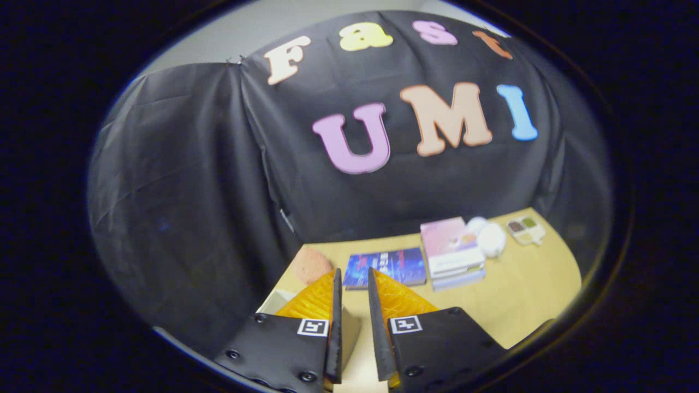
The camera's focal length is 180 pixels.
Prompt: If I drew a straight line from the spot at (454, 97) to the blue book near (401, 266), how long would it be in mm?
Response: approximately 741 mm

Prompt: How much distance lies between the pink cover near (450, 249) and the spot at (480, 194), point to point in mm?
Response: approximately 420 mm

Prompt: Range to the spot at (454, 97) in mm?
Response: approximately 499 mm

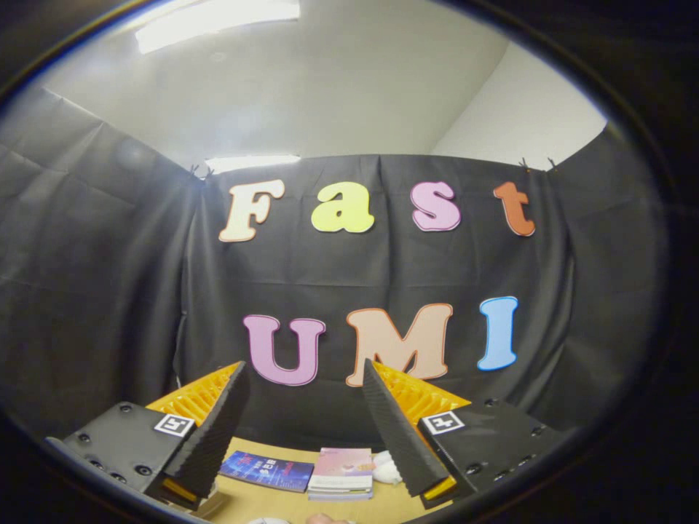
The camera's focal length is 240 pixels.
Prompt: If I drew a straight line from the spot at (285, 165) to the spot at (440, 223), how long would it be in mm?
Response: approximately 754 mm

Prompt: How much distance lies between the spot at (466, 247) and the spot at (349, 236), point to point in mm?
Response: approximately 452 mm

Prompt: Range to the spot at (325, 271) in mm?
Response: approximately 841 mm

